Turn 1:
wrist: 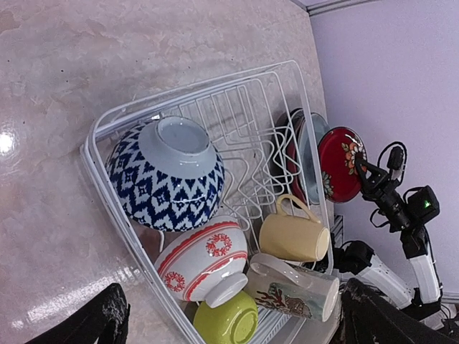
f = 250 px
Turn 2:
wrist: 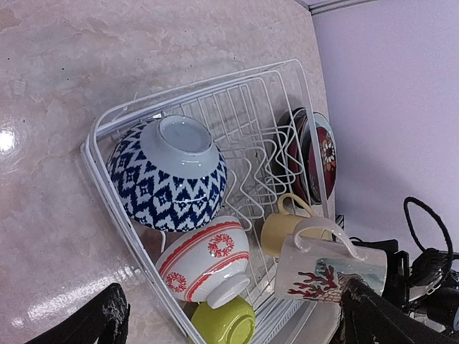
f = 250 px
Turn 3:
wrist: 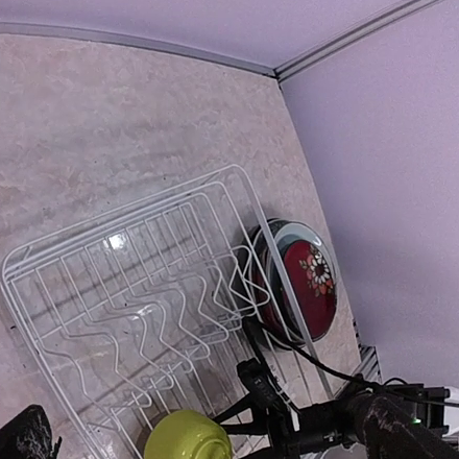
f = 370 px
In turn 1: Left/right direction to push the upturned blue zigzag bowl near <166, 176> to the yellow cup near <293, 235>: right.
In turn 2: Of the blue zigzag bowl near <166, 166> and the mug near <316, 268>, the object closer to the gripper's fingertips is the blue zigzag bowl.
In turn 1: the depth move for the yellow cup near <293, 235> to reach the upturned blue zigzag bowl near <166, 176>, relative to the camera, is closer
